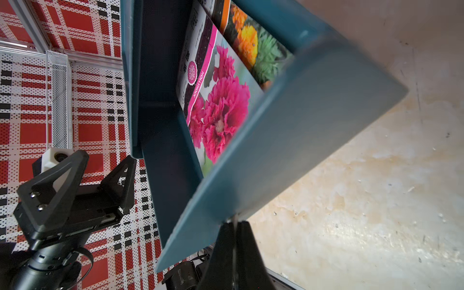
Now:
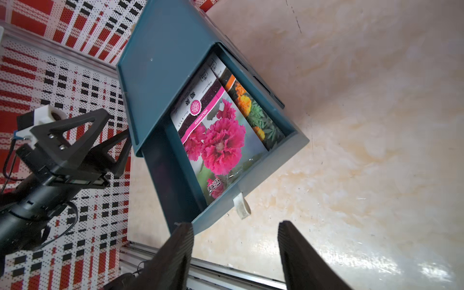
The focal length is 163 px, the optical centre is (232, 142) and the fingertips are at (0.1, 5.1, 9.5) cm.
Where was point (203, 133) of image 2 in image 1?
[202, 108]
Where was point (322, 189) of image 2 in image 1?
[449, 187]
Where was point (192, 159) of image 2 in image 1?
[196, 145]
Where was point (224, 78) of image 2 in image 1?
[218, 10]
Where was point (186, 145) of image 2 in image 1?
[190, 128]
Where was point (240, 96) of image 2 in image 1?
[240, 30]
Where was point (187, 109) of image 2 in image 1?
[186, 78]
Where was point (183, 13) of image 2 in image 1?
out of view
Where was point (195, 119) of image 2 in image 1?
[193, 90]
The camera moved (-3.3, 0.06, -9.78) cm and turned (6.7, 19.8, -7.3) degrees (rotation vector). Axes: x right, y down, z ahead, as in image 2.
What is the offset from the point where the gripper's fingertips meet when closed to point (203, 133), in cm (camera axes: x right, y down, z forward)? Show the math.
In image 1: (202, 108)
Lens distortion: small
With the camera's turn undone = (202, 108) rotated by (-6.7, -19.8, 7.3) degrees = (143, 117)
Parallax in x = 143 − 203 = -60 px
Pixels from centre = 143 − 232 = -89 px
Depth = (focal length × move right − pixels from centre × move ahead) / parallax = (163 × (-3.3) − (-89) × (-9.78)) / (-60) = (-537.9 − 870.42) / (-60) = -1408.32 / (-60) = 23.5 cm
Right of the camera = (x − centre x) × depth / focal length = (203 − 232) × 23.5 / 163 = -4.2 cm
Down from the camera = (y − centre y) × depth / focal length = (133 − 142) × 23.5 / 163 = -1.3 cm
Offset = (right, down, depth) − fingertips = (-4.2, -1.3, 23.5) − (0.1, 5.1, 9.5) = (-4.3, -6.4, 14.0) cm
Between the fingers? no
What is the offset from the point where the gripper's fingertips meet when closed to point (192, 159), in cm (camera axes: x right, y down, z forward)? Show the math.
In image 1: (196, 145)
Lens distortion: small
With the camera's turn undone = (196, 145) rotated by (-6.7, -19.8, 7.3) degrees = (127, 157)
Parallax in x = 127 − 192 = -65 px
Pixels from centre = 127 − 232 = -105 px
Depth = (focal length × move right − pixels from centre × move ahead) / parallax = (163 × (-3.3) − (-105) × (-9.78)) / (-65) = (-537.9 − 1026.9) / (-65) = -1564.8 / (-65) = 24.1 cm
Right of the camera ≈ -6.1 cm
Down from the camera ≈ 2.3 cm
Offset = (right, down, depth) − fingertips = (-6.1, 2.3, 24.1) − (0.1, 5.1, 9.5) = (-6.2, -2.8, 14.6) cm
Between the fingers? no
